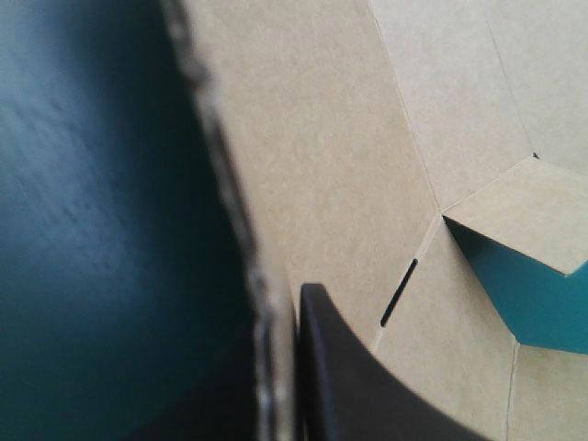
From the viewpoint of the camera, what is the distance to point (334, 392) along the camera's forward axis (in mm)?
70

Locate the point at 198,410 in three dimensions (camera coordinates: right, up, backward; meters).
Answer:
(-0.013, -0.030, -0.066)

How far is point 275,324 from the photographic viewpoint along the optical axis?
0.311 feet

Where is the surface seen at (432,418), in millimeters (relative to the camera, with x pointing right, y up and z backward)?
(19, -30, -62)

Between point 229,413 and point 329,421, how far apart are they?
0.014m

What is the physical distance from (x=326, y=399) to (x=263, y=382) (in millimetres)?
11

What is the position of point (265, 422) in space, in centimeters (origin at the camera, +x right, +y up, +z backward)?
(-0.3, -3.0, -6.2)

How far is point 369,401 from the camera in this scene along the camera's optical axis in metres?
0.067

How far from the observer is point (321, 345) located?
0.085 meters

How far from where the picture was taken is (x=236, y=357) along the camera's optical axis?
0.269 ft

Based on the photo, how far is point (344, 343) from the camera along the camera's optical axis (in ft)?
0.285

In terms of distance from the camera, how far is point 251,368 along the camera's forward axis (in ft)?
0.255

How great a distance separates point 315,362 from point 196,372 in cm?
18.2

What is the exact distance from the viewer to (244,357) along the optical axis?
0.268 feet

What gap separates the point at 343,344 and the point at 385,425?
0.085 ft

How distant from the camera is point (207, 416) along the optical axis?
6.4 centimetres
